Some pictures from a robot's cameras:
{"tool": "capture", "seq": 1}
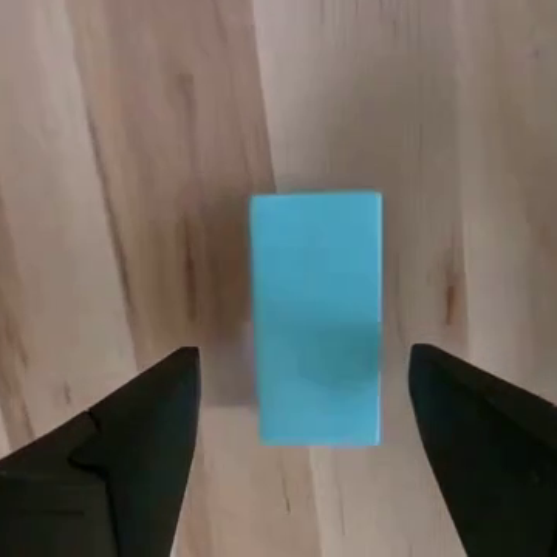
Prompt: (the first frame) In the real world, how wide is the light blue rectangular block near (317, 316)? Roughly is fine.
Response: 3 centimeters

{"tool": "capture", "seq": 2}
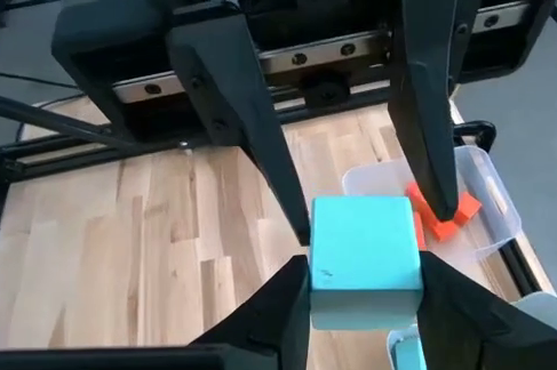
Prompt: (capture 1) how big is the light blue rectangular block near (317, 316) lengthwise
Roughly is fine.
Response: 6 centimeters

